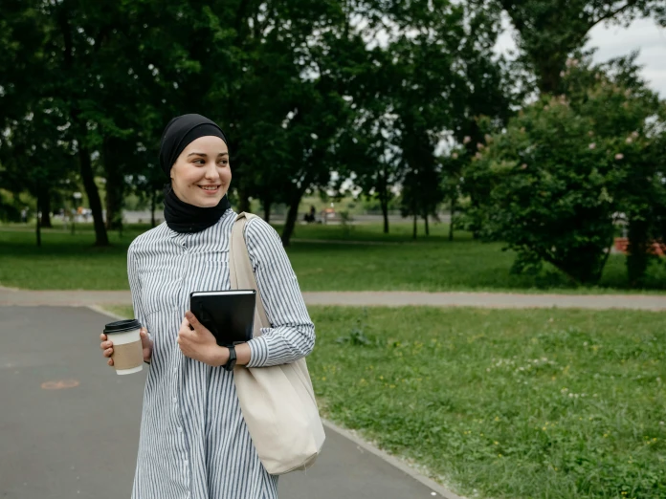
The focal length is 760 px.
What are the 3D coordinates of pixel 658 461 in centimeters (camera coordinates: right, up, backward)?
(205, -133, -479)

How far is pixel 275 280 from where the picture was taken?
2.24 m

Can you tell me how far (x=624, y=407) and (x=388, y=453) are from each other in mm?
2077

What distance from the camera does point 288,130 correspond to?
29.9m

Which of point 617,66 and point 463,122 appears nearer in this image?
point 617,66

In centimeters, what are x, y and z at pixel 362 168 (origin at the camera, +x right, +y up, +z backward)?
(122, 338, -3163)

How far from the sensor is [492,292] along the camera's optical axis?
46.4 feet

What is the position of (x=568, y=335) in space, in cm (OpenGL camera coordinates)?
(285, -104, -919)

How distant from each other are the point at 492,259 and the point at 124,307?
51.3ft

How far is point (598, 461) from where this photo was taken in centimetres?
469

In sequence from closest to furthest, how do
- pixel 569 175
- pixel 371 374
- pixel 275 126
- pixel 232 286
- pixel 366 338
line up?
pixel 232 286 < pixel 371 374 < pixel 366 338 < pixel 569 175 < pixel 275 126

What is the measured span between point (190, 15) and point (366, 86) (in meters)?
8.95

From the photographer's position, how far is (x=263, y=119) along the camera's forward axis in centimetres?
2951

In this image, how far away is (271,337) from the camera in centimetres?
218

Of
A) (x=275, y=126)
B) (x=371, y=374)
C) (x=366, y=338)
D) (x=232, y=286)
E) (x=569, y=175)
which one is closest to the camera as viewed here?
(x=232, y=286)

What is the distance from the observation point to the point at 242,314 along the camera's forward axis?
6.94 ft

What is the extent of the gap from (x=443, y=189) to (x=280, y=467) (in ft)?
47.8

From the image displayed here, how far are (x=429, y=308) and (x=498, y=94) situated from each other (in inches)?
1236

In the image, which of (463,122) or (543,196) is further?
(463,122)

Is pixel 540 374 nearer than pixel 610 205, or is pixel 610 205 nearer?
pixel 540 374

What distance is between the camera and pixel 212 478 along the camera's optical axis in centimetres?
225

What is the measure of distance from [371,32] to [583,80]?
46.9ft

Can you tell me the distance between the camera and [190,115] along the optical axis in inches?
95.5
